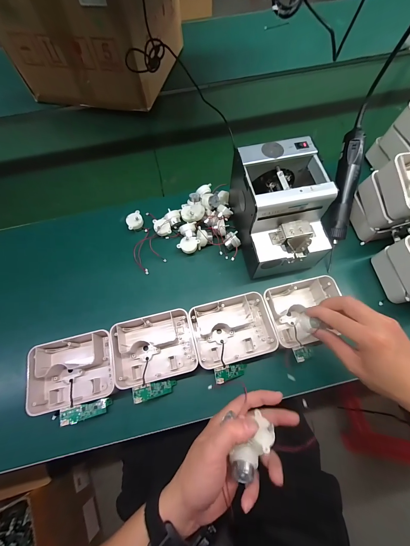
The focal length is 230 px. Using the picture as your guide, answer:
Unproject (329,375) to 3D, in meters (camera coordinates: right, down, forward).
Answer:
(0.213, 0.174, 0.394)

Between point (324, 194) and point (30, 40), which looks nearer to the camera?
point (324, 194)

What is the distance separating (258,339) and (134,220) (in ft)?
1.075

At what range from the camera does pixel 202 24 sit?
75.7 cm

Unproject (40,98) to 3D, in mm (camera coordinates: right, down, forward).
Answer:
(-466, -495, 655)

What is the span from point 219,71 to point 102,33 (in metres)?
0.500

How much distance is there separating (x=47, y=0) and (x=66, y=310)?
0.882 metres

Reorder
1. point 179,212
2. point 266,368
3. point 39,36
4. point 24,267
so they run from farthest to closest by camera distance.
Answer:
1. point 24,267
2. point 39,36
3. point 179,212
4. point 266,368

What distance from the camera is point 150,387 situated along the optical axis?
1.136 feet

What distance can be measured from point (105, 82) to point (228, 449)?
2.640 ft

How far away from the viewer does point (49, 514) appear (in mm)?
695

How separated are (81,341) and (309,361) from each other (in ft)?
1.307

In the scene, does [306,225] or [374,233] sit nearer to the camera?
[306,225]

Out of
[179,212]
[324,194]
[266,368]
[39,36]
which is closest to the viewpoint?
[324,194]

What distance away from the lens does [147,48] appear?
0.486 meters

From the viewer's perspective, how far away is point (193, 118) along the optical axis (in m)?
0.794

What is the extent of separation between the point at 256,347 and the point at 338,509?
28.4 cm

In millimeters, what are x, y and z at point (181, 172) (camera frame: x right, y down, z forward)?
(-57, -251, 573)

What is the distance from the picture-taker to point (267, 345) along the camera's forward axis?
389 millimetres

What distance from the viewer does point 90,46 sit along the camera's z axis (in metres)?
0.524

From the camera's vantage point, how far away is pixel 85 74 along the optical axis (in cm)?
58.9

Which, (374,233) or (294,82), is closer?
(374,233)

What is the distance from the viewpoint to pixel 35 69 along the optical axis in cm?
58.5
